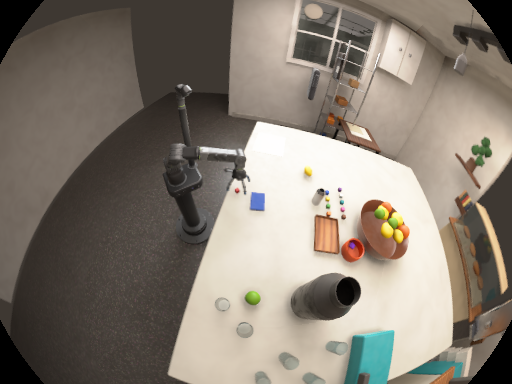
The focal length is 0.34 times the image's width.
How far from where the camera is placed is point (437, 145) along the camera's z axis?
77.73 inches

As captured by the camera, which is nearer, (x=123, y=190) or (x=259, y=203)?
(x=259, y=203)

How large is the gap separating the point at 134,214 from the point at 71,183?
7.206 ft

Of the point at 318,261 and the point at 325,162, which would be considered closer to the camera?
the point at 318,261

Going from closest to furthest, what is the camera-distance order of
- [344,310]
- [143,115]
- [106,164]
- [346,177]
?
[344,310] → [346,177] → [106,164] → [143,115]

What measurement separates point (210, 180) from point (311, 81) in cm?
244.5

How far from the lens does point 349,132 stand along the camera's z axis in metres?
2.374

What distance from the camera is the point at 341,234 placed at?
109.8 cm

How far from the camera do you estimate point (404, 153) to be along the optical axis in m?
3.107

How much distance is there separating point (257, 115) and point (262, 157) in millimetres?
2579

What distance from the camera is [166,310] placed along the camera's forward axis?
128.8 centimetres

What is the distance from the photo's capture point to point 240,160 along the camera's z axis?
983 millimetres

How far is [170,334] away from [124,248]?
3.795 feet

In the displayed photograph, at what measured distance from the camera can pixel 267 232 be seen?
1.072 m

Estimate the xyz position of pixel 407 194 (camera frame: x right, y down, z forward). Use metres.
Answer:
(1.762, 0.029, 1.458)

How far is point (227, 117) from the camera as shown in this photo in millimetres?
3710

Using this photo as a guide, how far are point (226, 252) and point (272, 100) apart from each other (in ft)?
10.999

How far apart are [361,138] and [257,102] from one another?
7.484 feet

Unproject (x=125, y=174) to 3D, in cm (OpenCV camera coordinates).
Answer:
(-223.7, -30.0, 235.5)

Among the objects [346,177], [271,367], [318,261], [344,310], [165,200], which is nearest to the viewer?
[344,310]

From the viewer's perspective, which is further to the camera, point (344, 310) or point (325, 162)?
point (325, 162)

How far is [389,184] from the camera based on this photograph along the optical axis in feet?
4.979

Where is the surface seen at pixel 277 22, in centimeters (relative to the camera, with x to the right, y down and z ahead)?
(38.8, -306.2, 201.8)
